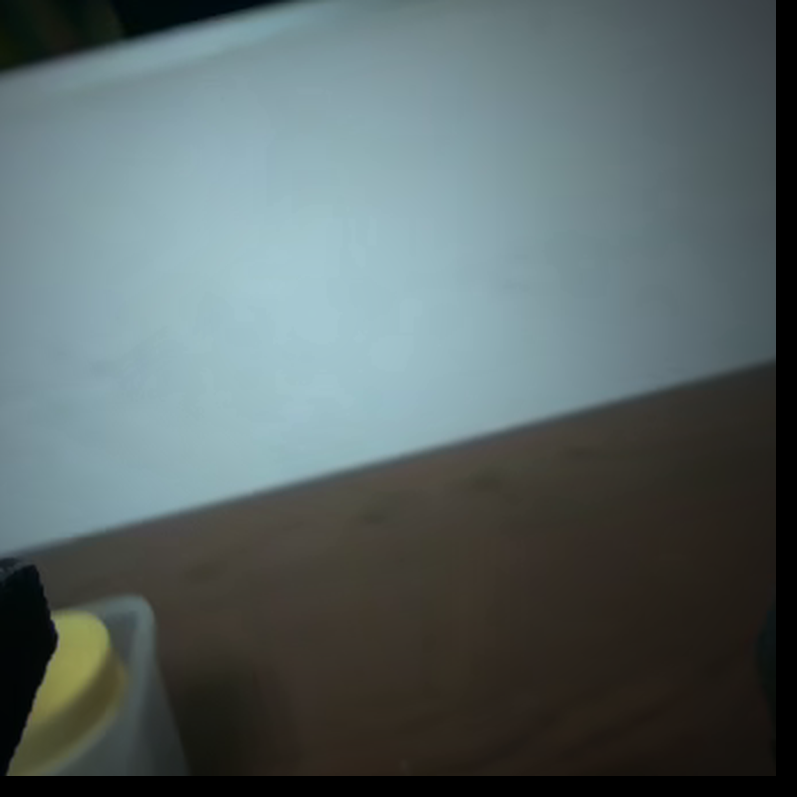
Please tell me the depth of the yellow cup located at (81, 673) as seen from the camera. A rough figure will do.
0.30 m or so.
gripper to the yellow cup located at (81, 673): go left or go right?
My answer: left.
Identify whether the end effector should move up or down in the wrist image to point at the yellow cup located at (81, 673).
I'd say down.
